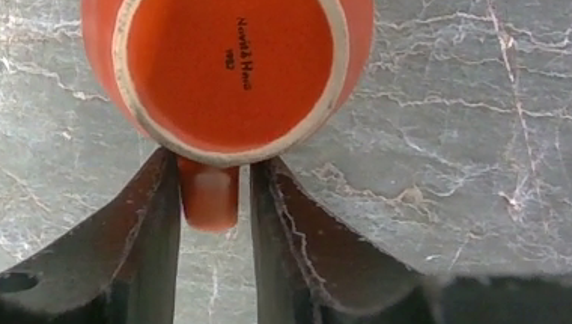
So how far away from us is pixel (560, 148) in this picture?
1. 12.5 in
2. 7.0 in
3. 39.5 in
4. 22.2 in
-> 2
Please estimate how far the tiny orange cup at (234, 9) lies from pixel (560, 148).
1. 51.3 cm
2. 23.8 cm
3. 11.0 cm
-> 3
